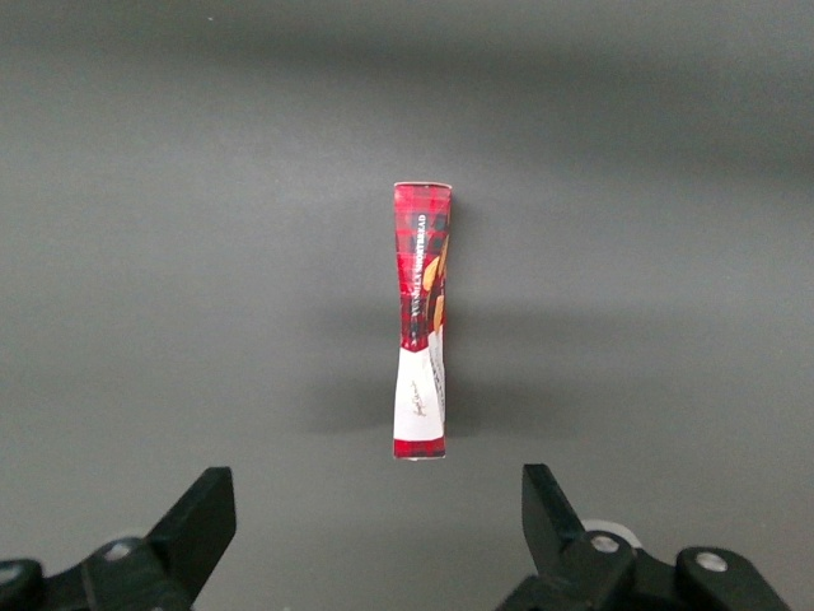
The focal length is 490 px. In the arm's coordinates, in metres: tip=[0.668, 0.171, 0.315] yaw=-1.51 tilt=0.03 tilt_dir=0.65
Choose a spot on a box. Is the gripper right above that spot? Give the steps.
Box: pixel (422, 320)
Going straight down, the gripper lands at: (398, 342)
Gap right in the picture ≈ 0.018 m
Gap up in the picture ≈ 0.018 m
Picture right, in the arm's axes = (cos(yaw), sin(yaw)) = (cos(-1.51), sin(-1.51)) = (0.061, -0.998)
Picture up, in the arm's axes = (-sin(yaw), cos(yaw)) = (0.998, 0.061)
Move = gap right × picture right + gap up × picture up = 0.018 × (0.061, -0.998) + 0.018 × (0.998, 0.061) = (0.019, -0.017) m
Target = tip + move = (0.668, 0.171) + (0.019, -0.017) = (0.687, 0.154) m
Length of the move = √(0.019² + (-0.017)²) = 0.025 m
Lined up (within 0.02 m)? 0.025 ≥ 0.02, so no
